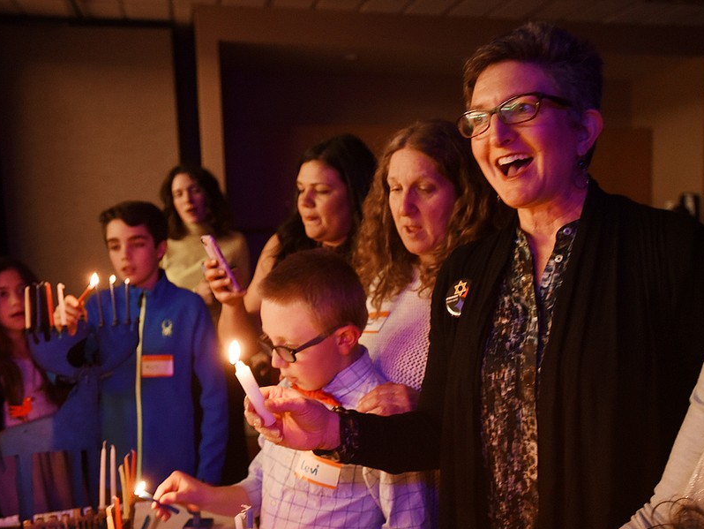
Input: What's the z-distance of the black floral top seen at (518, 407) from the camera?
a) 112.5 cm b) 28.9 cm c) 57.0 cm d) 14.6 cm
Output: a)
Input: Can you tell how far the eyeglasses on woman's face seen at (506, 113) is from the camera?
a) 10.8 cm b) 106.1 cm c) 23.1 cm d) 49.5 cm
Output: b)
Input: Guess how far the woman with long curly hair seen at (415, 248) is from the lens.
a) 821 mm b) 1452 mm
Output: b)
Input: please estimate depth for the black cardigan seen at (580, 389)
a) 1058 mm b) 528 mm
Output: a)
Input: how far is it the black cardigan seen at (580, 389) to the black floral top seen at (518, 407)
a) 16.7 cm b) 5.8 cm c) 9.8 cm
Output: c)
